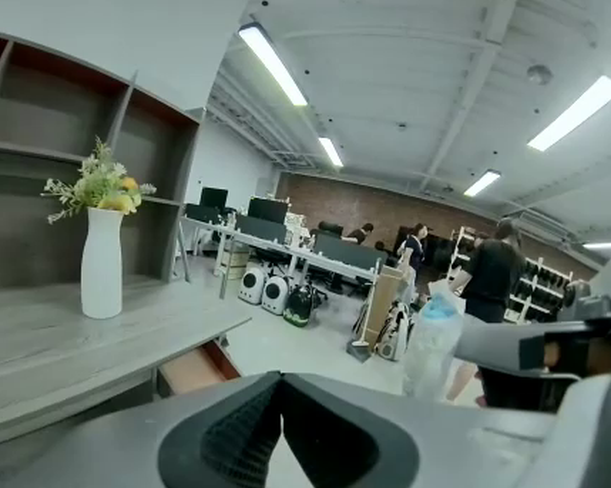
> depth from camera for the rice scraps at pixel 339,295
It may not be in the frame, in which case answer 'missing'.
missing
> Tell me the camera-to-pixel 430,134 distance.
2.95 metres
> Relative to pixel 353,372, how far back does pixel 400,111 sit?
1.06 metres
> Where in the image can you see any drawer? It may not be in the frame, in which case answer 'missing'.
195,367
